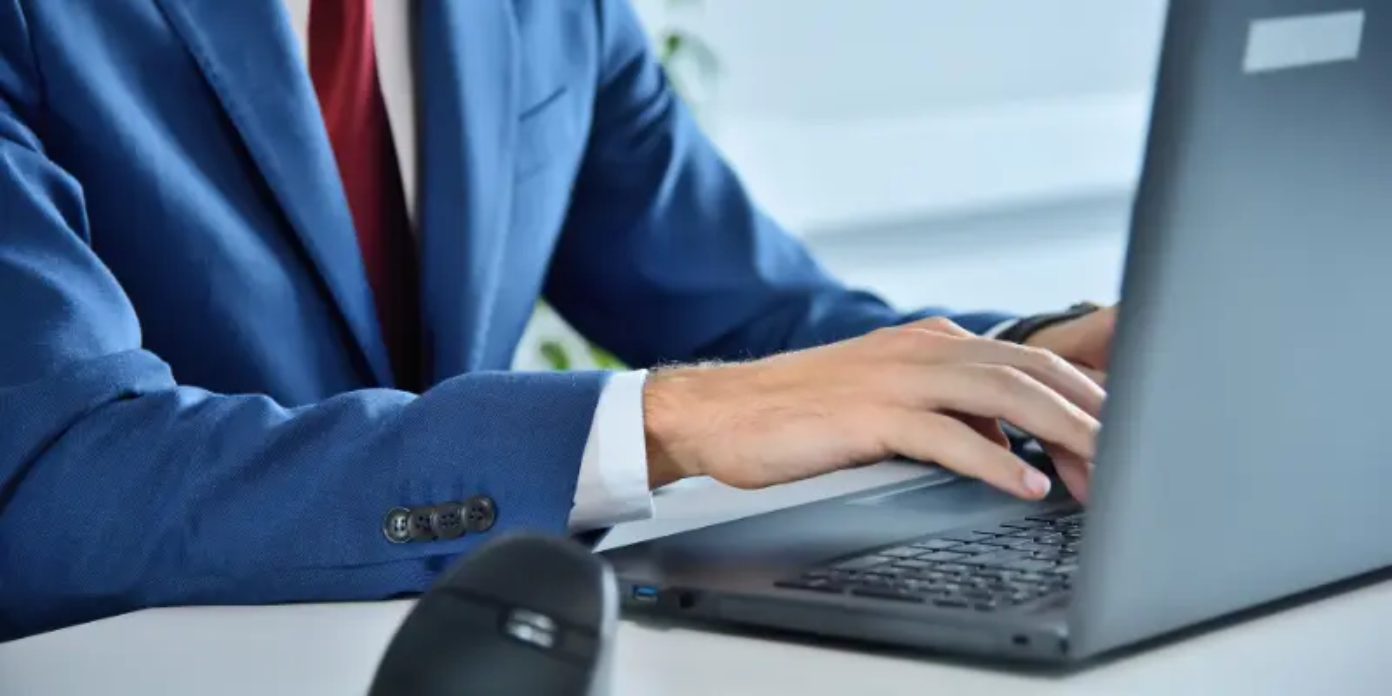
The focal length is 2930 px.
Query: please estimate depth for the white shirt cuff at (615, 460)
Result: About 48.3 in
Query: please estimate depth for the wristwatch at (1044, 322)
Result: About 58.2 in
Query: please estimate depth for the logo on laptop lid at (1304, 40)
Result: About 37.9 in
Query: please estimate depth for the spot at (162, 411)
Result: About 49.3 in
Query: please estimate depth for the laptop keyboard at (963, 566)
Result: About 43.7 in
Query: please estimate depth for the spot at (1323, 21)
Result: About 38.0 in
